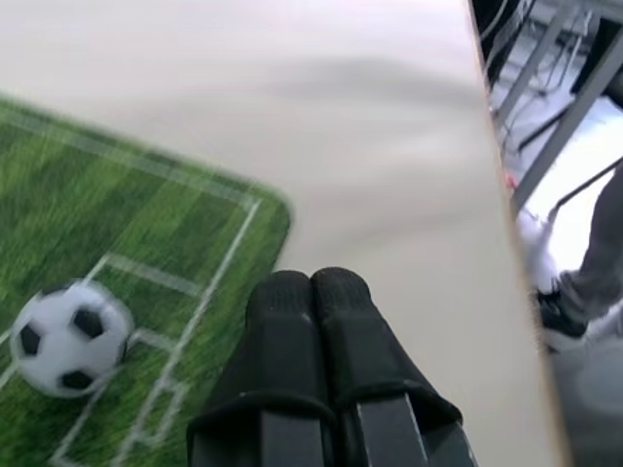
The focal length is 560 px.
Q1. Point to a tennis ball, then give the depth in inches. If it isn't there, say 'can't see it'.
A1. can't see it

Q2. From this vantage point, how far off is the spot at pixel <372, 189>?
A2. 9.3 inches

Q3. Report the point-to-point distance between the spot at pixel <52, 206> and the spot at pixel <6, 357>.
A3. 2.5 inches

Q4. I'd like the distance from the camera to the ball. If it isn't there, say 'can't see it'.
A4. 4.4 inches

